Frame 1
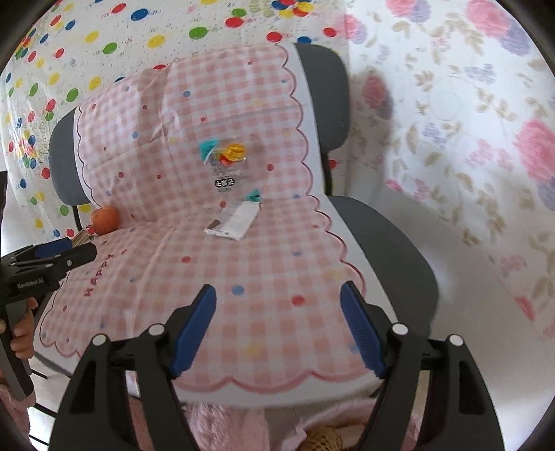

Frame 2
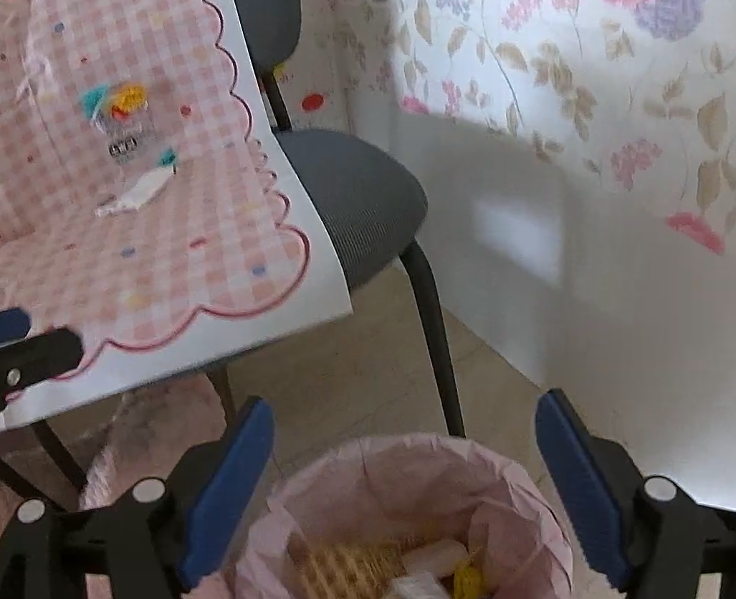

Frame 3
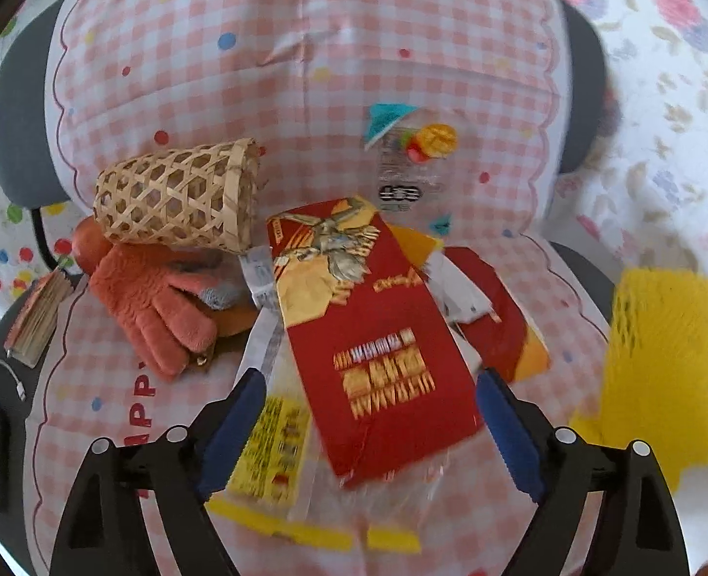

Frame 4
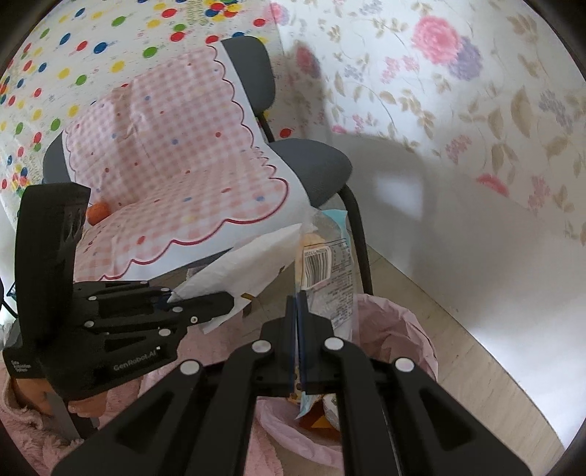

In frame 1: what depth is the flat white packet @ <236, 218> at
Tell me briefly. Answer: It's about 37.1 cm away.
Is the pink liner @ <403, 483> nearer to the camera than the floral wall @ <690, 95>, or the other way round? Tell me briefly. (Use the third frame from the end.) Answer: Going with the floral wall.
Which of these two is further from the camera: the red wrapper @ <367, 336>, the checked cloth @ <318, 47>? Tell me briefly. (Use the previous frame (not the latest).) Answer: The checked cloth is more distant.
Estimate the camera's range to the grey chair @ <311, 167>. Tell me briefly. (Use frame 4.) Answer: It's about 30.7 cm away.
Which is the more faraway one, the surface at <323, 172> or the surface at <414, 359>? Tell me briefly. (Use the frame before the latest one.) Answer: The surface at <323, 172> is the more distant one.
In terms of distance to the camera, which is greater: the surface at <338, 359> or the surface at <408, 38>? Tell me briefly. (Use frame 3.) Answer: The surface at <408, 38> is more distant.
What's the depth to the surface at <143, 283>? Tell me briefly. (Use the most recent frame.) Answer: Close to 16.0 cm.
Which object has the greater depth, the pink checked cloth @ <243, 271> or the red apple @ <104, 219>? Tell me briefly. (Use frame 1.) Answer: The farther one is the red apple.
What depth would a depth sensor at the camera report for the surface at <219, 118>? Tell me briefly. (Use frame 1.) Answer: That's 36.1 cm.
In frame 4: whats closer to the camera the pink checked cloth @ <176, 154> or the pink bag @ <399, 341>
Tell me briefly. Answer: I'd say the pink bag.
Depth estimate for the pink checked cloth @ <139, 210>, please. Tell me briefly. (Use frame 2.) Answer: I'd say 43.2 cm.
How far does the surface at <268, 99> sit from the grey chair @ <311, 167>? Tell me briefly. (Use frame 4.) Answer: Somewhere around 34.0 cm.
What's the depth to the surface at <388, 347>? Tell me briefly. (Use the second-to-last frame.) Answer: I'd say 14.7 cm.
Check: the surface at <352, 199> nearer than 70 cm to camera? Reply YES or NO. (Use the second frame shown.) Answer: YES
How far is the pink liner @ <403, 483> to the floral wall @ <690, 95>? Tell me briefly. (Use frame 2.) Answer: My estimate is 48.0 cm.
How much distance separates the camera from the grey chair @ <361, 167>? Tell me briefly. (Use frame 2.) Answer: Close to 40.1 cm.
